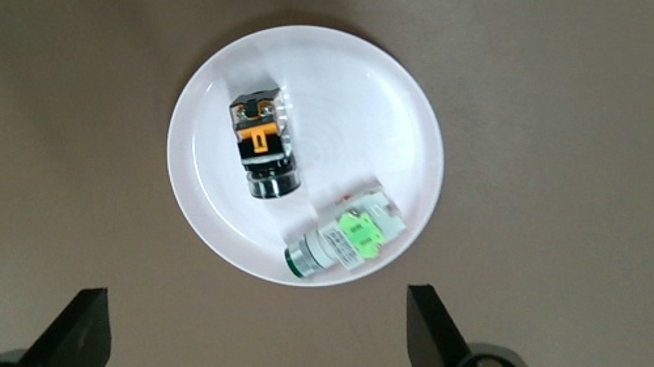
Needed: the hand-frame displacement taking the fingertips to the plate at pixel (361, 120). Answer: right by 5.9 centimeters, up by 3.3 centimeters, forward by 17.7 centimeters
